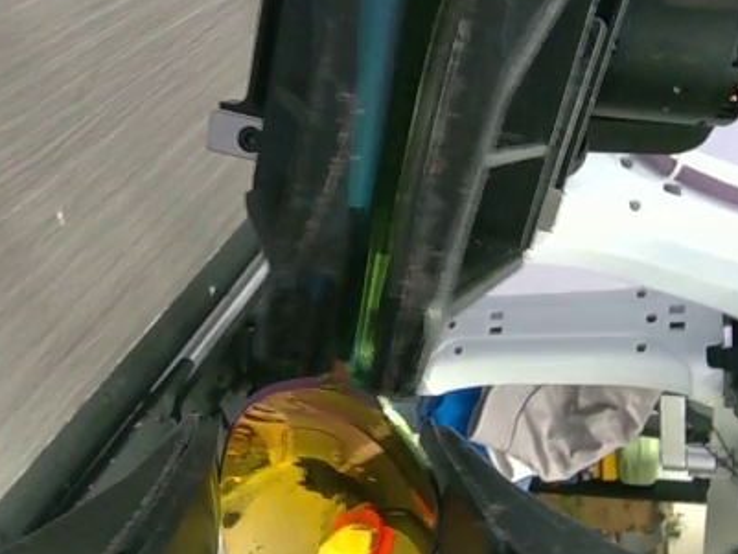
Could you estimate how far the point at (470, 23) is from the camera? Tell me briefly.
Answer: Around 10.3 cm.
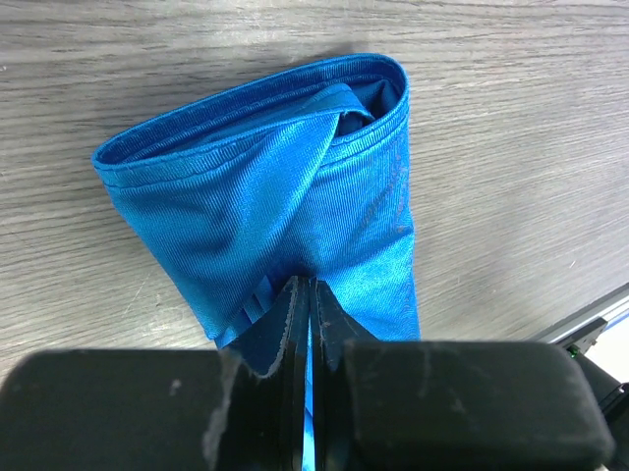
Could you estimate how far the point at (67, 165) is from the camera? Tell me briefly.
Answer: Around 9.3 cm.
